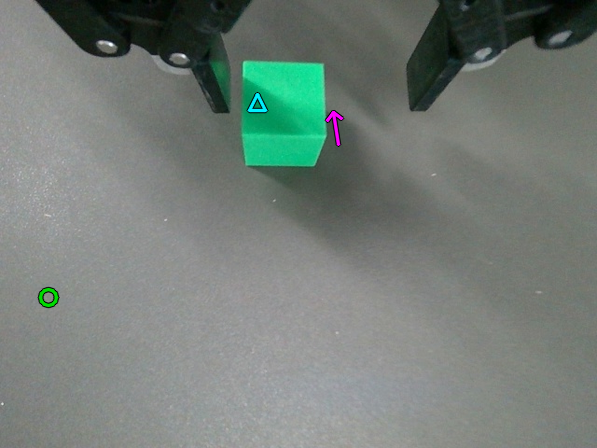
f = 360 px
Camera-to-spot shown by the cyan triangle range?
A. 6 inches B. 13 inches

A.

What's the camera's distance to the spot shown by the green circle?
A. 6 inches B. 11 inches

A.

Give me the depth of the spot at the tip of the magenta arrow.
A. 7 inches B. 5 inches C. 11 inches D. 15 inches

A.

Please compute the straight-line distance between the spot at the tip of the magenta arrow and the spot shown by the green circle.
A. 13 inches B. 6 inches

B.

